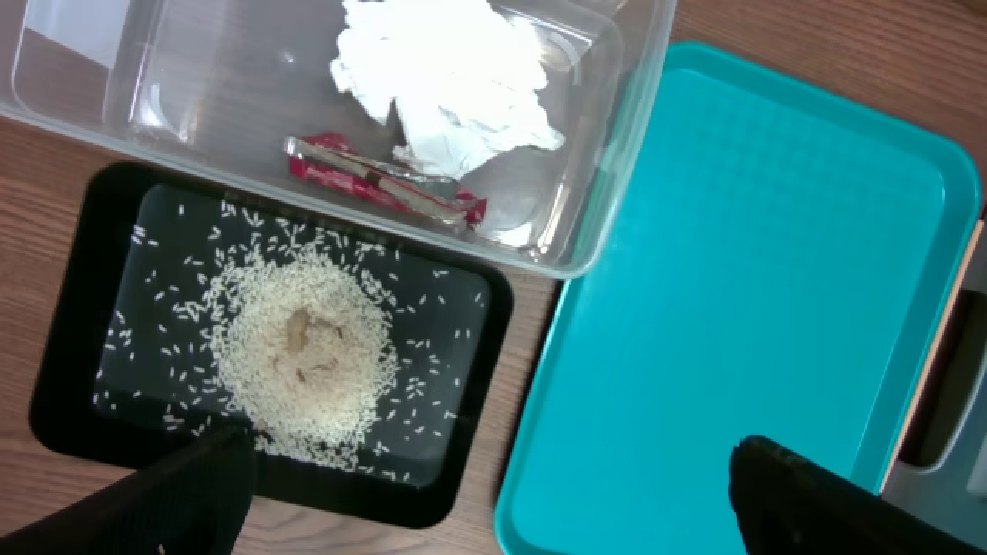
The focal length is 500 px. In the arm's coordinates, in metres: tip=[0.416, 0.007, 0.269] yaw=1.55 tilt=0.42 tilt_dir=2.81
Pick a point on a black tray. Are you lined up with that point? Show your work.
Black tray: pixel (108, 430)
Spot straight below the gripper: (442, 302)
Gap right in the picture ≈ -0.229 m
Gap up in the picture ≈ -0.090 m
Picture right, in the arm's axes = (cos(yaw), sin(yaw)) = (cos(1.55), sin(1.55)) = (0.021, 1.000)
Picture up, in the arm's axes = (-sin(yaw), cos(yaw)) = (-1.000, 0.021)
Move = gap right · picture right + gap up · picture up = -0.229 · (0.021, 1.000) + (-0.090) · (-1.000, 0.021) = (0.085, -0.231) m
New position = tip + move = (0.416, 0.007) + (0.085, -0.231) = (0.501, -0.224) m
Distance to move = √(0.085² + (-0.231)²) = 0.246 m
Lined up (within 0.02 m)? 0.246 ≥ 0.02, so no
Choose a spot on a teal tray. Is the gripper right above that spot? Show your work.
Teal tray: pixel (748, 318)
Spot straight below the gripper: (442, 302)
Gap right in the picture ≈ 0.240 m
Gap up in the picture ≈ -0.014 m
Picture right, in the arm's axes = (cos(yaw), sin(yaw)) = (cos(1.55), sin(1.55)) = (0.021, 1.000)
Picture up, in the arm's axes = (-sin(yaw), cos(yaw)) = (-1.000, 0.021)
Move = gap right · picture right + gap up · picture up = 0.240 · (0.021, 1.000) + (-0.014) · (-1.000, 0.021) = (0.019, 0.240) m
New position = tip + move = (0.416, 0.007) + (0.019, 0.240) = (0.435, 0.247) m
Distance to move = √(0.019² + 0.240²) = 0.241 m
Lined up (within 0.02 m)? 0.241 ≥ 0.02, so no
